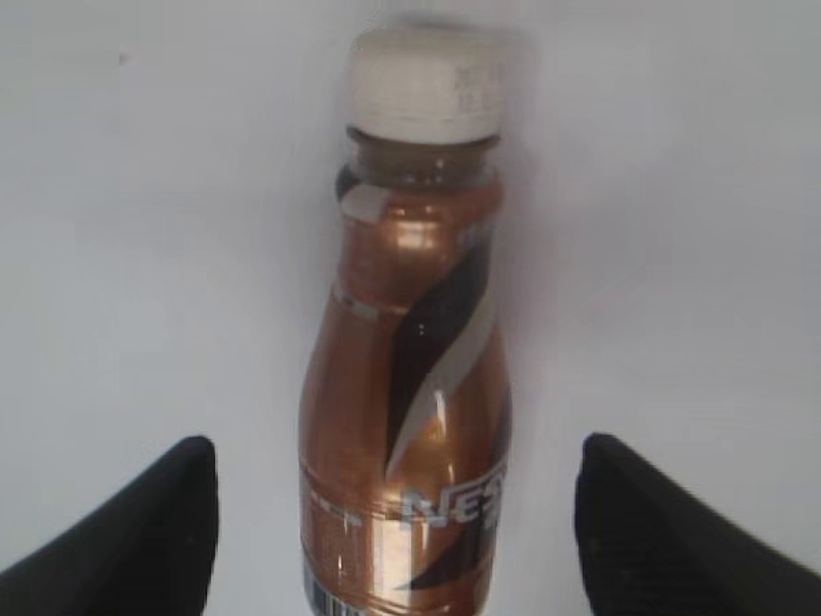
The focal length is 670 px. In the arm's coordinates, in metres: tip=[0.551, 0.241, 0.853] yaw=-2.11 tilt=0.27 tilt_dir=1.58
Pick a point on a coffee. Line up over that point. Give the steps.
Coffee: pixel (410, 398)
Where the gripper would land: (431, 374)
Error right in the image: about -0.004 m
Error up in the image: about -0.006 m
Image right, in the arm's axes = (cos(yaw), sin(yaw)) = (cos(-2.11), sin(-2.11)) = (-0.513, -0.858)
Image up, in the arm's axes = (-sin(yaw), cos(yaw)) = (0.858, -0.513)
Move = error right * image right + error up * image up = -0.004 * (-0.513, -0.858) + (-0.006) * (0.858, -0.513) = (-0.003, 0.007) m
New position = tip + move = (0.551, 0.241) + (-0.003, 0.007) = (0.548, 0.248) m
Length of the move = sqrt((-0.003)^2 + 0.007^2) = 0.008 m
Lined up to begin with (within 0.02 m)? 0.008 < 0.02, so yes
